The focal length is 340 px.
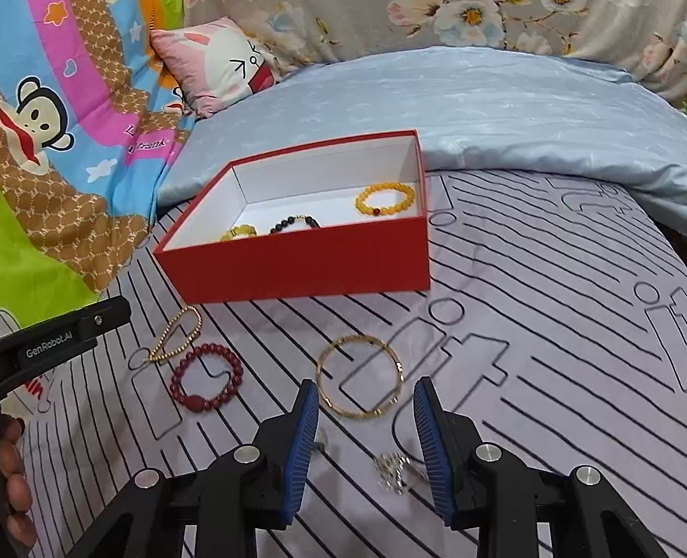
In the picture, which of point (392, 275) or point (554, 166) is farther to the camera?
point (554, 166)

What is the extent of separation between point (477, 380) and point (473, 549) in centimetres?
10.2

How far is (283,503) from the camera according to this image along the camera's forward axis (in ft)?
0.207

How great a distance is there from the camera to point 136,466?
18.7 centimetres

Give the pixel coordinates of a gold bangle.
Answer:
(359, 376)

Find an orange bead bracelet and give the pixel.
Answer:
[383,198]

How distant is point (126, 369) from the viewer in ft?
0.847

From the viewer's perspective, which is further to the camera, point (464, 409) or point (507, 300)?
point (507, 300)

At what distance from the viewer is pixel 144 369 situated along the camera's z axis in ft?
0.834

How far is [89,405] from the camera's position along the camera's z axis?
9.24 inches

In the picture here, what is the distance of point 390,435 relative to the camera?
0.178 m

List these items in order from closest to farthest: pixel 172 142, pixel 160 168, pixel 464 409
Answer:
1. pixel 464 409
2. pixel 160 168
3. pixel 172 142

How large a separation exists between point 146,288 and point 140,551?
356mm

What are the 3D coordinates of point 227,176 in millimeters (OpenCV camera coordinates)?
(-142, -126, 386)

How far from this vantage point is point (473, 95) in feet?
1.764

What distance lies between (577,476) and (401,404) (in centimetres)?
13.9

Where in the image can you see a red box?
[303,266]

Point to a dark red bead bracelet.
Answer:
[206, 382]

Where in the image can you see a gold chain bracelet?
[177,332]

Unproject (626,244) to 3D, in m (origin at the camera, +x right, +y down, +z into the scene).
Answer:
(0.264, -0.040, 0.237)

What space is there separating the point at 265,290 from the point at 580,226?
0.297 metres

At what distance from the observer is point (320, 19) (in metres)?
0.875
